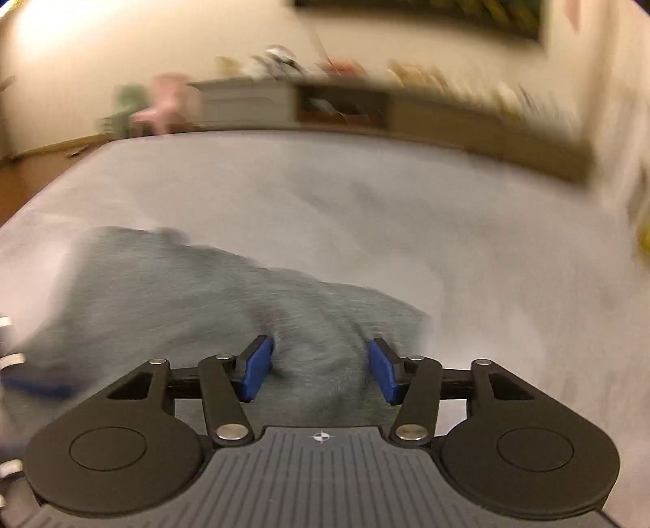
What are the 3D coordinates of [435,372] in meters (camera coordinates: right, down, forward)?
(0.034, 0.029, 0.086)

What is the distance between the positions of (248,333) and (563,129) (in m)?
1.99

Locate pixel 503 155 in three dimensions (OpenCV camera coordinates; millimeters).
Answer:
(909, -610, 1254)

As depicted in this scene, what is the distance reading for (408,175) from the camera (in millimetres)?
445

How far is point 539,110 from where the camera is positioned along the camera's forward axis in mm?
1209

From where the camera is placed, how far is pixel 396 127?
1338 millimetres

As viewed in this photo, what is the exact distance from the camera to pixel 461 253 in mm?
310

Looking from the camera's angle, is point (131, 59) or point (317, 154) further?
point (131, 59)

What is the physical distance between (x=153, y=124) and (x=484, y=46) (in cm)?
213.5

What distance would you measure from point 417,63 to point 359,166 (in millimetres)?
1444

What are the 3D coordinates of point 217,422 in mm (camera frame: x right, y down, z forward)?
(-24, 33, 60)

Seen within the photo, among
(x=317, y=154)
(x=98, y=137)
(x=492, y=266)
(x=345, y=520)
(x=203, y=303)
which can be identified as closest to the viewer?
(x=345, y=520)

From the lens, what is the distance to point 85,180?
0.50 m

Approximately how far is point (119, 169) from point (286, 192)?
41.4cm

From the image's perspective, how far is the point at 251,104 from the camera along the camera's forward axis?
56.92 inches

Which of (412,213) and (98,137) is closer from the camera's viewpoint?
(412,213)

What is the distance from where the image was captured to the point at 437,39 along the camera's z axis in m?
1.22

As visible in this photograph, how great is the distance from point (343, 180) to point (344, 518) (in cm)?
42.7

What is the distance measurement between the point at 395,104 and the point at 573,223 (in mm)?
1152

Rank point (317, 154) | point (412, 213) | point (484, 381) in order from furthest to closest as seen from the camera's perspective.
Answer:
point (317, 154) > point (412, 213) > point (484, 381)

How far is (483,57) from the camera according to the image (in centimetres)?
120.8

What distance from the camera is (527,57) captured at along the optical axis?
109.7 cm

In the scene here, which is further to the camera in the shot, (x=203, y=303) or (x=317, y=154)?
(x=317, y=154)
